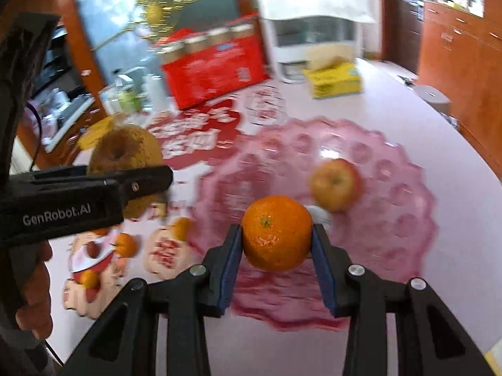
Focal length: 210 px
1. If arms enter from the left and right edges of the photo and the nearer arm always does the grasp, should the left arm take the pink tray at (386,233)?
no
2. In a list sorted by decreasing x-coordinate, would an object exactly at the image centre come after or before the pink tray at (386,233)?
after
